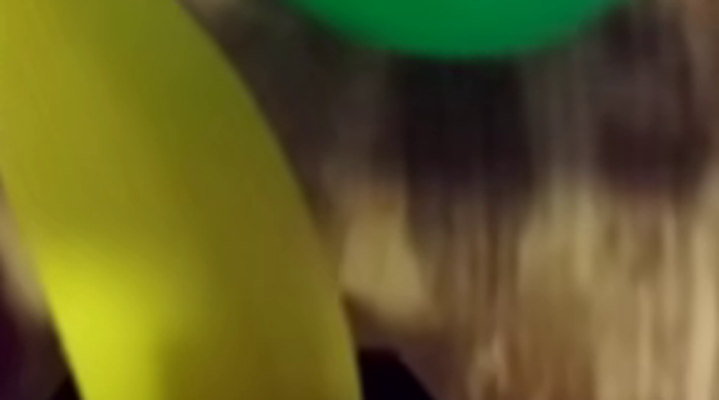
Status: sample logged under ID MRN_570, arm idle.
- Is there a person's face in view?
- No, there isn't.
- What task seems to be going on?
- Unclear; possibly handling colored objects.
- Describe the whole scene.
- A smooth, curved yellow shape fills the left side, and the rounded edge of something green shows at the top. Behind them is a blurry, streaky brown and tan surface with dark patches. A small black shape is visible along the bottom edge.
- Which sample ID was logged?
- The logged sample ID is MRN_570.
- Compute the depth of pixel (299, 127) in camera coordinates.
- 17 centimetres
- Judging from the image, how far is pixel (610, 88) from the spot at (605, 301)?
- 4 centimetres
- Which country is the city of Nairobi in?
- Nairobi is in Kenya.
